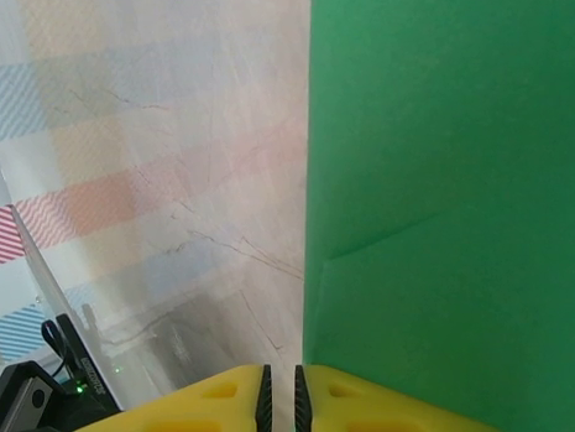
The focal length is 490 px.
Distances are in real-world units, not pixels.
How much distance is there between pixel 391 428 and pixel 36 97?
240 millimetres

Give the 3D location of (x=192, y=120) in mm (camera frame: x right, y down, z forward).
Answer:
(-21, -21, 108)

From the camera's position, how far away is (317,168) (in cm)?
7.5

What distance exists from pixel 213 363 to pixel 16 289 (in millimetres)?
642

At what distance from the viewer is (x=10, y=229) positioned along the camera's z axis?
63.7cm

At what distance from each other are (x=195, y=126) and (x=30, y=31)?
0.482 feet

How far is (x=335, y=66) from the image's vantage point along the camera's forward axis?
0.065 meters

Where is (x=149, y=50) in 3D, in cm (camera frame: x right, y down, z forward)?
(-3.3, -4.0, 11.4)

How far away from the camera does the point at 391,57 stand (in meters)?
0.058

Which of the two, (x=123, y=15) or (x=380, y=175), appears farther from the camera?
(x=123, y=15)

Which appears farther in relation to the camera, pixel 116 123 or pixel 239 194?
pixel 116 123

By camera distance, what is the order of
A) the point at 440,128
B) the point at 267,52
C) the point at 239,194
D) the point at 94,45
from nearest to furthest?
the point at 440,128, the point at 267,52, the point at 239,194, the point at 94,45

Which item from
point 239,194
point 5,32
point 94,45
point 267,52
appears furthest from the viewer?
point 5,32

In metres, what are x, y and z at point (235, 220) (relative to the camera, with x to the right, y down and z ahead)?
(-0.012, 0.001, 0.108)

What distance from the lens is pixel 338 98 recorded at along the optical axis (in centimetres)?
6.7

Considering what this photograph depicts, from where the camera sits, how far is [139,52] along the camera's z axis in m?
0.119

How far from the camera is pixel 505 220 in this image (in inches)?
2.08

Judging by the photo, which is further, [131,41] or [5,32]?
[5,32]

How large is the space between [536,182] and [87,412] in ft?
0.585

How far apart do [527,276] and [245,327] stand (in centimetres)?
8.3

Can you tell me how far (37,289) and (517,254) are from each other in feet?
2.352

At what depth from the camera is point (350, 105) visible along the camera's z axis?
6.5 centimetres

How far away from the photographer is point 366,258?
0.072 metres
